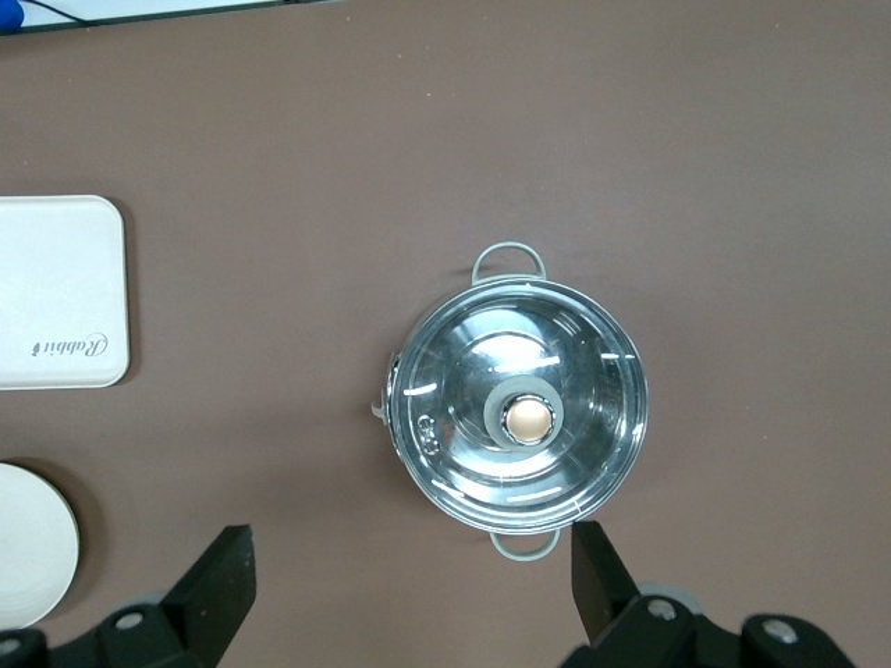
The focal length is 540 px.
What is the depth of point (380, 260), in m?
0.63
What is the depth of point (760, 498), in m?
0.65
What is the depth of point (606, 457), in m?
0.53
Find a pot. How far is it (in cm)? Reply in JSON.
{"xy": [518, 416], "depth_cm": 44.9}
